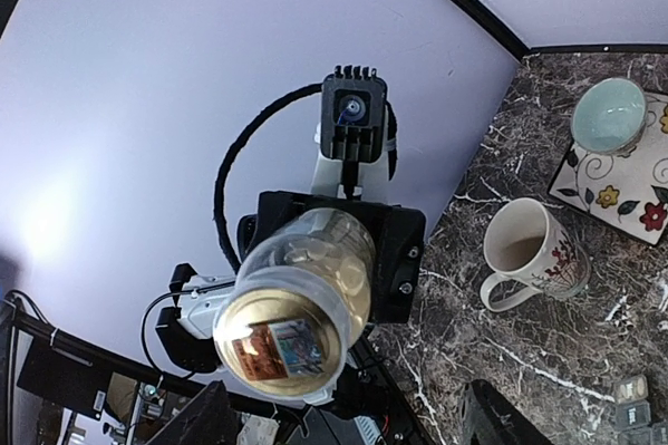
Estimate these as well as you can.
**Need the left-right offset of the white mug wrt the fingertips. Roughly is fine.**
21 centimetres to the right

**What forward distance along the gripper's pointing direction separates the fingertips from the white mug? Roughly is fine.**
25 centimetres

